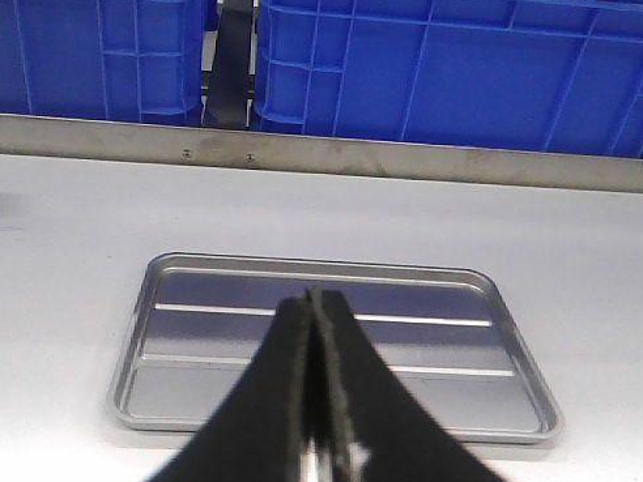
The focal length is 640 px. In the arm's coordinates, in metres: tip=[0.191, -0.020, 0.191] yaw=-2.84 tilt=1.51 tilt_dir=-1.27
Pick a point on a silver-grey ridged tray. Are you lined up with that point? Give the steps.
Silver-grey ridged tray: pixel (175, 393)
Going straight down, the gripper lands: below the image
Error right in the image: about -0.059 m
Error up in the image: about 0.169 m
Image right, in the arm's axes = (cos(yaw), sin(yaw)) = (cos(-2.84), sin(-2.84)) = (-0.955, -0.297)
Image up, in the arm's axes = (-sin(yaw), cos(yaw)) = (0.297, -0.955)
Move = error right * image right + error up * image up = -0.059 * (-0.955, -0.297) + 0.169 * (0.297, -0.955) = (0.107, -0.144) m
New position = tip + move = (0.191, -0.020) + (0.107, -0.144) = (0.298, -0.164) m
Distance to move = sqrt(0.107^2 + (-0.144)^2) = 0.179 m
Lined up (within 0.02 m)? 0.179 >= 0.02, so no
